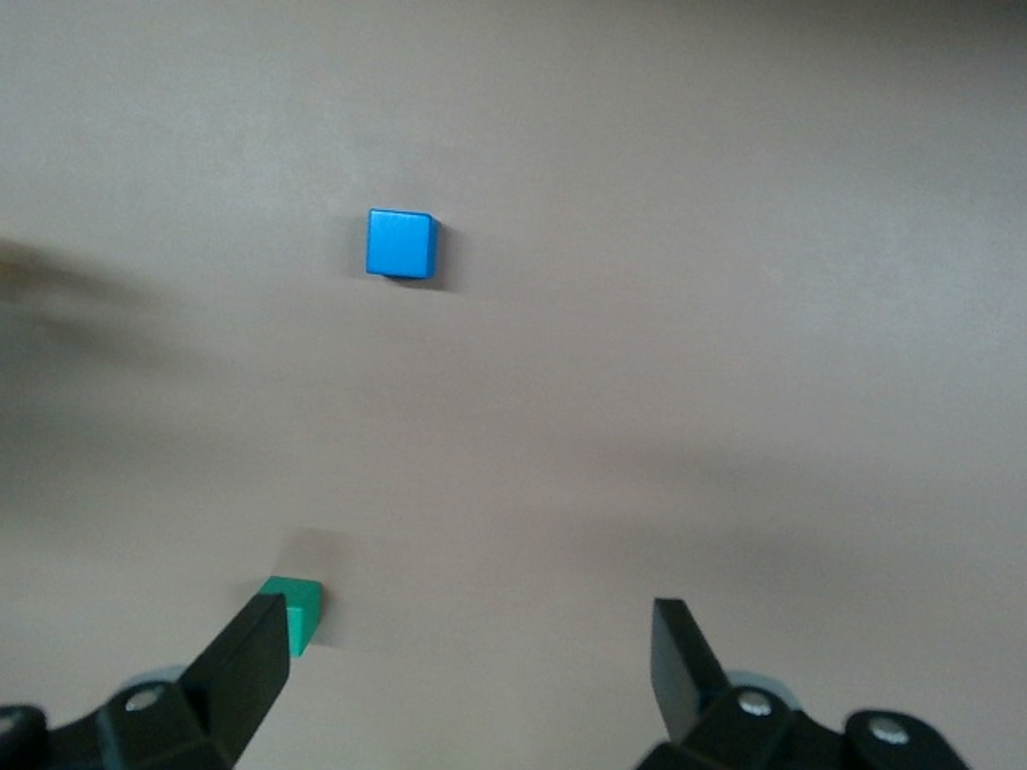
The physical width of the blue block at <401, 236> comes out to five centimetres.
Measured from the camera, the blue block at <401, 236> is forty-nine centimetres away.
